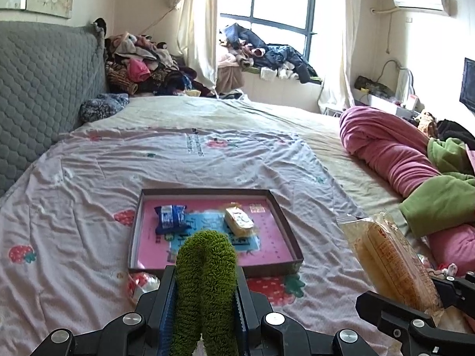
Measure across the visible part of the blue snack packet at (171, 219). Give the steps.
Physical size ≈ 6.1 cm
Opposite edges: (170, 204), (173, 233)
Size in the image = √((173 − 170)² + (233 − 204)²) = 29 px
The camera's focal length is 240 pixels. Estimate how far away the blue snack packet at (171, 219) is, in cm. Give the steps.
Depth = focal length × physical size / size in the image = 240 × 6.1 / 29 = 50.5 cm
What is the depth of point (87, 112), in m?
1.091
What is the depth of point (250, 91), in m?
2.602
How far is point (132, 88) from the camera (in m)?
1.546
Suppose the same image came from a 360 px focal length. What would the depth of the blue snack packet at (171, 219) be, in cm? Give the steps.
Depth = focal length × physical size / size in the image = 360 × 6.1 / 29 = 75.7 cm
